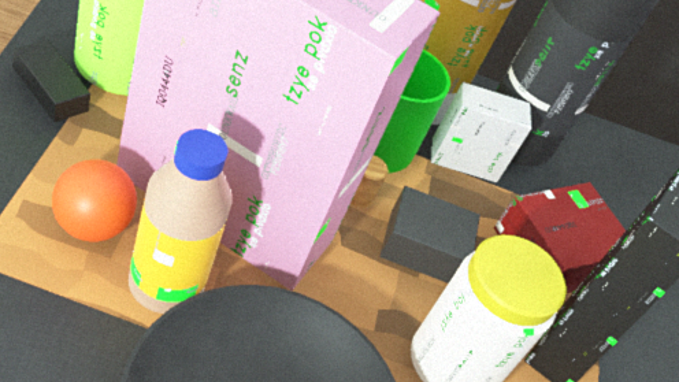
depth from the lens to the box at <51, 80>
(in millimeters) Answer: 686
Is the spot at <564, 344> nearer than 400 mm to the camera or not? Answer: No
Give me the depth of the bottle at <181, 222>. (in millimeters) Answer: 536
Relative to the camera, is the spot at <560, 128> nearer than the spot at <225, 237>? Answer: No
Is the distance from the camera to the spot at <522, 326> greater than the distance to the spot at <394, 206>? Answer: No
